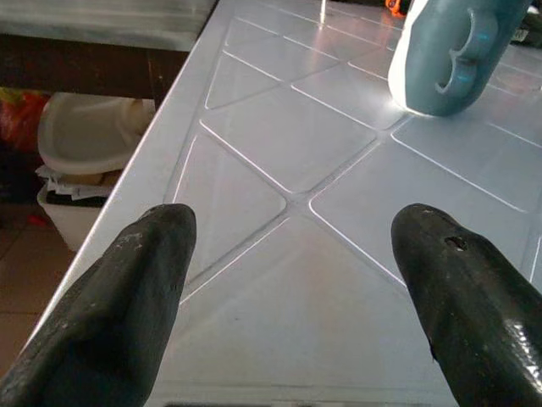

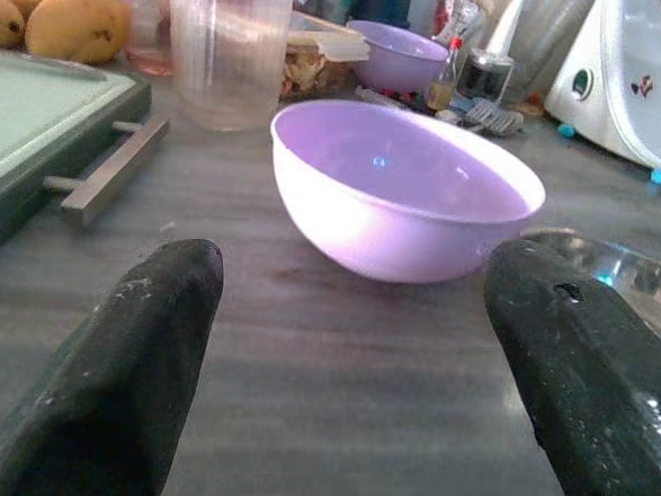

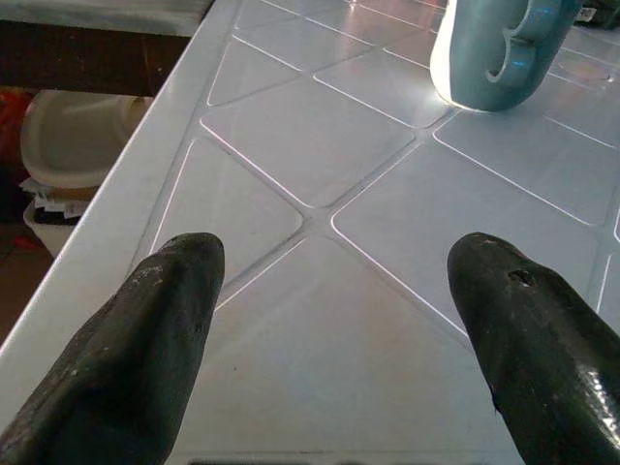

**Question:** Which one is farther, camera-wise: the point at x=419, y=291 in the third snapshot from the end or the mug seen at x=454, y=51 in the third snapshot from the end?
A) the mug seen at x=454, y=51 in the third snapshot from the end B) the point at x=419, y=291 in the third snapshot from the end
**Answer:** A) the mug seen at x=454, y=51 in the third snapshot from the end

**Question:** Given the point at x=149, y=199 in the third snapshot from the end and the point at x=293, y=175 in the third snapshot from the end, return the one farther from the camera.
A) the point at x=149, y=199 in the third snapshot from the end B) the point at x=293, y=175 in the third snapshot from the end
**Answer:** B) the point at x=293, y=175 in the third snapshot from the end

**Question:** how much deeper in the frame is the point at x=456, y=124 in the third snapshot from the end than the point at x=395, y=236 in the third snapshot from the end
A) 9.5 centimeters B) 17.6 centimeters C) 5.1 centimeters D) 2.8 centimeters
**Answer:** B) 17.6 centimeters

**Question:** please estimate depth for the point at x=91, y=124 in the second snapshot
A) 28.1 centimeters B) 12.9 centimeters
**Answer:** A) 28.1 centimeters

